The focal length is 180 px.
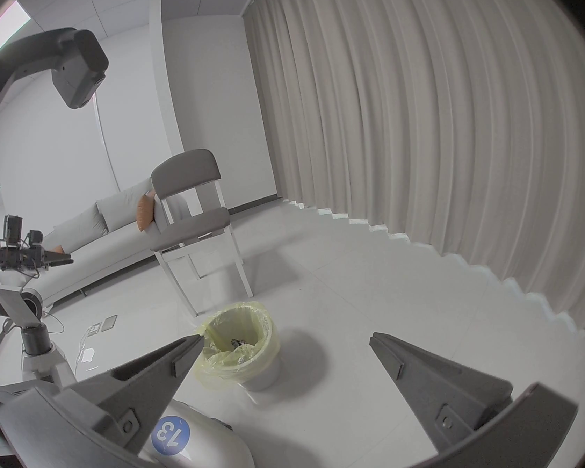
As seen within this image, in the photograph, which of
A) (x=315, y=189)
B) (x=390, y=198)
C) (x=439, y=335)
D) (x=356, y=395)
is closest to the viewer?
(x=356, y=395)

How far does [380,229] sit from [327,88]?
121.9 centimetres

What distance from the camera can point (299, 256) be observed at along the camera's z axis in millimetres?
1223

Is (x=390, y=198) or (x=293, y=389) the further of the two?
(x=390, y=198)

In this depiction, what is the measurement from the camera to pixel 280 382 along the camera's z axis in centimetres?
49.8

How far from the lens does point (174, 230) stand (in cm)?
78.9

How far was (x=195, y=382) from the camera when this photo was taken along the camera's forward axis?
50.3 cm

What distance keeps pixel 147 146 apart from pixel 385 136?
2442 mm

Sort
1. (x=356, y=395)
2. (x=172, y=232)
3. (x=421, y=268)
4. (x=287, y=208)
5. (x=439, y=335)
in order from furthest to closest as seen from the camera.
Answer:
(x=287, y=208) → (x=421, y=268) → (x=172, y=232) → (x=439, y=335) → (x=356, y=395)

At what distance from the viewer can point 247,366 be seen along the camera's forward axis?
1.204ft

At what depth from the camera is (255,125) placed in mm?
2259

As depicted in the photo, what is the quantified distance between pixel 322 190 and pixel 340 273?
1063mm

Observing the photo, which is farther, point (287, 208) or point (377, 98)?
point (287, 208)

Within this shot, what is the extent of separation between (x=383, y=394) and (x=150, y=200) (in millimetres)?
1858

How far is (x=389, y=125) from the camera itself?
0.950 m

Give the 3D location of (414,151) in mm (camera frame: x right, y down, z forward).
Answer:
(718, -493, 901)

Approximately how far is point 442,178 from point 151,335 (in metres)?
1.803

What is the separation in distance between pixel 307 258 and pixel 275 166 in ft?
5.606

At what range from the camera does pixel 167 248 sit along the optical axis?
26.00 inches

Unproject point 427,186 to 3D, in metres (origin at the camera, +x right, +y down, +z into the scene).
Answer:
(0.787, -0.287, 0.906)

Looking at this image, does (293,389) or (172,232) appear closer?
(293,389)

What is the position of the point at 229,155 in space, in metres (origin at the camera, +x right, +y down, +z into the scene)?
(-0.821, -1.053, 2.230)

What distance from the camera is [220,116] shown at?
6.607 feet
